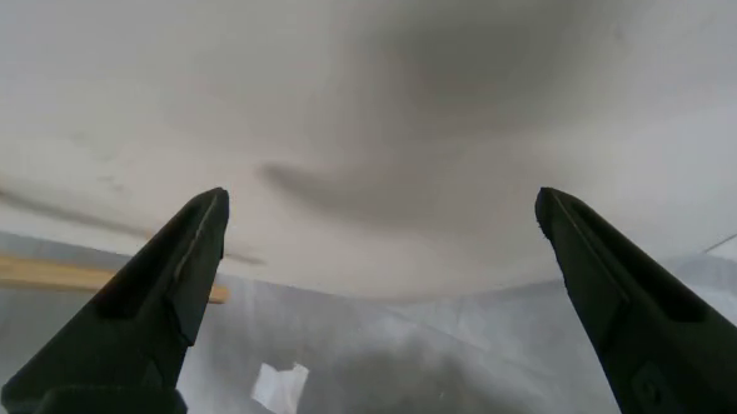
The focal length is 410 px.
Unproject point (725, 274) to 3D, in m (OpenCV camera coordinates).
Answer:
(0.512, 0.097, 0.602)

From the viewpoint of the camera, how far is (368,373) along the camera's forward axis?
30.40 inches

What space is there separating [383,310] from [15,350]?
629 mm

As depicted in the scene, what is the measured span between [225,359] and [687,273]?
0.883 meters

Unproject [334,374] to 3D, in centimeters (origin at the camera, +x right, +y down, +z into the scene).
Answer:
(-6.6, 32.7, 79.8)

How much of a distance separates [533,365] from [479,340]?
90 millimetres

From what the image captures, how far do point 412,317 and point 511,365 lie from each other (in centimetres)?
18.6

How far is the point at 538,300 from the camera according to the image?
69.3 centimetres

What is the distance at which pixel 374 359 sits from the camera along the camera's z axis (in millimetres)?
774

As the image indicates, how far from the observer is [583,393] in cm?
62.9

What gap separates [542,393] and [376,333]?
0.298 m

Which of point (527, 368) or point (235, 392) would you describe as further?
point (235, 392)

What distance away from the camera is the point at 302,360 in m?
0.835

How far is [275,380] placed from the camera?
85.0 centimetres

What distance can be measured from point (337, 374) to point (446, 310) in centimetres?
24.9

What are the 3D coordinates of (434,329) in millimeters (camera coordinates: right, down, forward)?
(120, 222, 747)

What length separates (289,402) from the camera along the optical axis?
823 mm

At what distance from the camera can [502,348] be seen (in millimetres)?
694

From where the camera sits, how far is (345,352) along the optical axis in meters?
0.801
